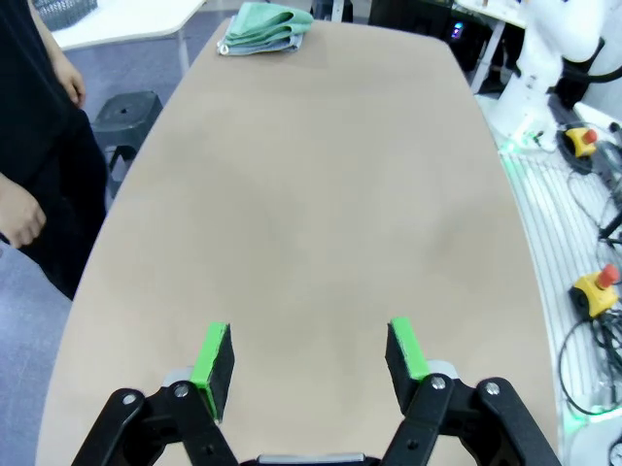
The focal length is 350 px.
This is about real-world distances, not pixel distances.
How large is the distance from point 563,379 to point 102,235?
0.764m

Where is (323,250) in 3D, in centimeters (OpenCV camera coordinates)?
(1.6, 1.4, 42.4)

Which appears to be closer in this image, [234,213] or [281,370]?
[281,370]

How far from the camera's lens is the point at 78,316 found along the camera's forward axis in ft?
1.149

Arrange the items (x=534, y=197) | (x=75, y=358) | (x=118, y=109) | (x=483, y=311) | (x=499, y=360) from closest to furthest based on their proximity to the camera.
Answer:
(x=75, y=358) < (x=499, y=360) < (x=483, y=311) < (x=534, y=197) < (x=118, y=109)

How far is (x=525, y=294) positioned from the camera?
0.406 metres

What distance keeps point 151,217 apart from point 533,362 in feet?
1.715

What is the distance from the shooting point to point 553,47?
572mm

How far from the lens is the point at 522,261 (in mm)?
433

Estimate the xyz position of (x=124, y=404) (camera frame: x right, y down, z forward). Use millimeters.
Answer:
(-53, 48, 84)

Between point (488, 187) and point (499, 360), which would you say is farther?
point (488, 187)

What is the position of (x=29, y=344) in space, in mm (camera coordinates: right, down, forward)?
(-1196, 449, 1116)

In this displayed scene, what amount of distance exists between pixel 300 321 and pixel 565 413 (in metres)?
0.492

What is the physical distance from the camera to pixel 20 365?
105.7cm

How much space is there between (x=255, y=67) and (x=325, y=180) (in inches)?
13.20

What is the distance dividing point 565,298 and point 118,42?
4.157ft

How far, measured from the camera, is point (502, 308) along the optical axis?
1.290 ft

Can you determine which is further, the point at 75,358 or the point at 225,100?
the point at 225,100

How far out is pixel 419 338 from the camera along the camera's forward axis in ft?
1.193

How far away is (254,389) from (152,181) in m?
0.322

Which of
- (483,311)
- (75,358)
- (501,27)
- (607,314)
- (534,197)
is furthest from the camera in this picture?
(501,27)

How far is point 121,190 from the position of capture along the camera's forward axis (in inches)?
17.98

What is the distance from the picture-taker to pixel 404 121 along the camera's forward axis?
0.576 metres
